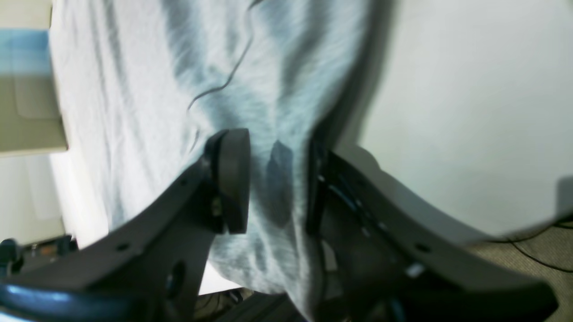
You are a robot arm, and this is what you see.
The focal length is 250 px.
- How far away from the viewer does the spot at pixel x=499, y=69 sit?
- The camera is 68 mm from the spot at pixel x=499, y=69.
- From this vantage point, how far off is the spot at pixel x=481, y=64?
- The spot at pixel x=481, y=64 sits about 70 mm away.
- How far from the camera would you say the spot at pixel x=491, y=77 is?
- 69 mm from the camera.
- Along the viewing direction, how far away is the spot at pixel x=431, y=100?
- Around 80 mm.
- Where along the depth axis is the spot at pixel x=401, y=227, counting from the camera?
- About 62 mm from the camera.
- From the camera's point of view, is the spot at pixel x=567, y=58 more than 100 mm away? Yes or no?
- no
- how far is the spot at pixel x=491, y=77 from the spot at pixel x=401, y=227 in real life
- roughly 51 mm
